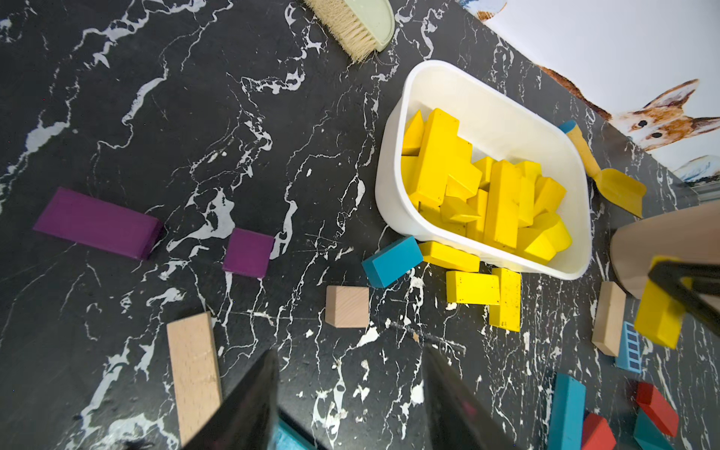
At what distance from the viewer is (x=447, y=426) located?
7.4cm

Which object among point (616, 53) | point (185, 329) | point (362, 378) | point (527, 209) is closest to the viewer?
point (185, 329)

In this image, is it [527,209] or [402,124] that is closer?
[402,124]

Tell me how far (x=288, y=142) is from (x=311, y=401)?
21.1 cm

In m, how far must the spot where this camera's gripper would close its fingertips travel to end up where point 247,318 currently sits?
0.13

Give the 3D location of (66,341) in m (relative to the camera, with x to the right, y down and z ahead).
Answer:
(-0.182, 0.072, 0.160)

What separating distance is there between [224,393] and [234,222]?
120 mm

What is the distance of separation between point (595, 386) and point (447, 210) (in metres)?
0.30

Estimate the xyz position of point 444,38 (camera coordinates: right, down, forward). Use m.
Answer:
(0.129, -0.238, 0.353)

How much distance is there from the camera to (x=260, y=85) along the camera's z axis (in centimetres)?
24.2

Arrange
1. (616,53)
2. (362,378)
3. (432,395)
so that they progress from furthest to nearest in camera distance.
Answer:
(616,53)
(362,378)
(432,395)

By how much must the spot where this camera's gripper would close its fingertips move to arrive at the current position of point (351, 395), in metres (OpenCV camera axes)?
(0.000, 0.089, 0.118)

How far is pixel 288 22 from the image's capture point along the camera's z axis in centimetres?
26.8

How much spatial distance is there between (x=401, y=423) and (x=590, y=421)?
244 mm

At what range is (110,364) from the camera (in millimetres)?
165

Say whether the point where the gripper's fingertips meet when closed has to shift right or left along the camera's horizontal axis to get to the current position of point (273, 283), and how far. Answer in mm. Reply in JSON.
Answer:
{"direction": "left", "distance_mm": 66}

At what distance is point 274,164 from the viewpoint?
0.758 ft

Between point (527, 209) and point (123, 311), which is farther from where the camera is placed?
point (527, 209)

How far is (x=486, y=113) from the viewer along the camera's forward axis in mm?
282

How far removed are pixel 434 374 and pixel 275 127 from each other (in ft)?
0.74

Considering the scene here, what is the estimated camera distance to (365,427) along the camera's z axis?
8.35 inches

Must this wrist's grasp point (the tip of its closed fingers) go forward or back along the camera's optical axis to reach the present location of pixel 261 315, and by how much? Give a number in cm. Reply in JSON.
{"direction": "forward", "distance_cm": 10.7}

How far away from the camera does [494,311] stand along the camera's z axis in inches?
10.81

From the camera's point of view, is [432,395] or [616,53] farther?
[616,53]

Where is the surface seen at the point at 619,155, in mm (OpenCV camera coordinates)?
(488, -109, 459)

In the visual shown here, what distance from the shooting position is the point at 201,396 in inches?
6.57

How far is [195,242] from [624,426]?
1.765 ft
